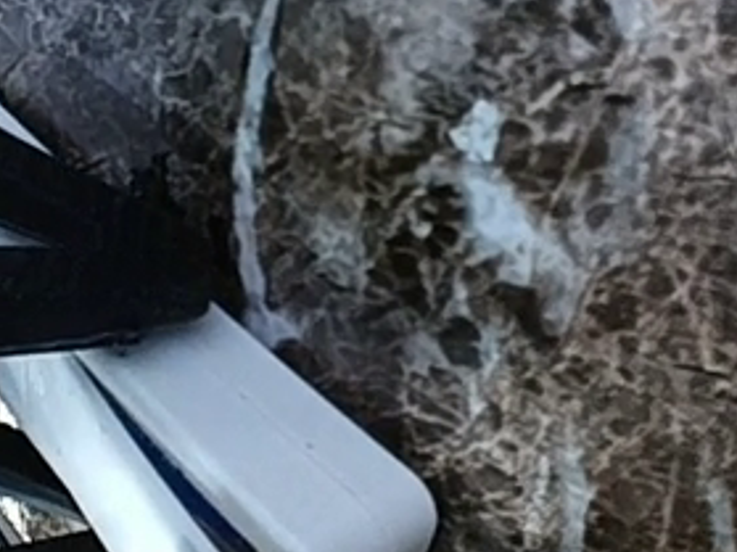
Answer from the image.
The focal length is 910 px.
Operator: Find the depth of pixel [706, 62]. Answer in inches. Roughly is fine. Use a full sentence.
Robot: Pixel [706, 62] lies at roughly 3 inches from the camera.
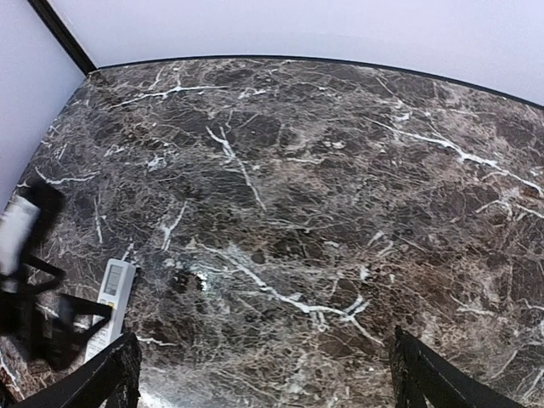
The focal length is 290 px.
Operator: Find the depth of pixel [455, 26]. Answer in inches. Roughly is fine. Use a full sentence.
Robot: Pixel [455, 26] lies at roughly 12 inches from the camera.
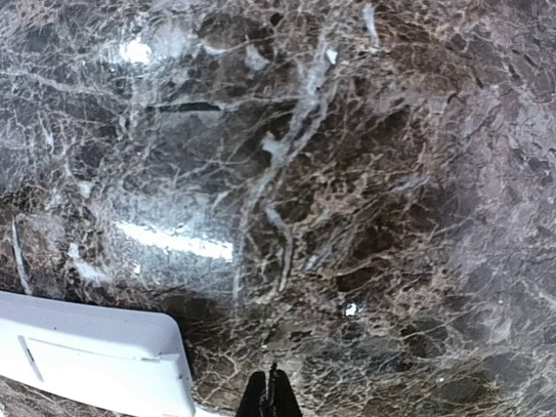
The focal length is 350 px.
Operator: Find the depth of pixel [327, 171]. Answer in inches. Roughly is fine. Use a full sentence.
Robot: Pixel [327, 171] lies at roughly 4 inches from the camera.
